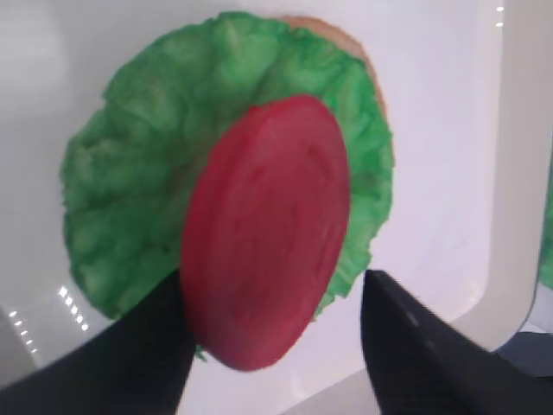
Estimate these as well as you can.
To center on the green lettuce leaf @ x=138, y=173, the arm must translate left.
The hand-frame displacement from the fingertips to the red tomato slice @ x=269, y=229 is 3 mm to the left, 19 mm up and 3 mm back.
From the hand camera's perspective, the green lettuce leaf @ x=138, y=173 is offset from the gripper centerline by 29 mm up.
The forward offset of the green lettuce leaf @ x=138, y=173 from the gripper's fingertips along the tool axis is 15 mm.
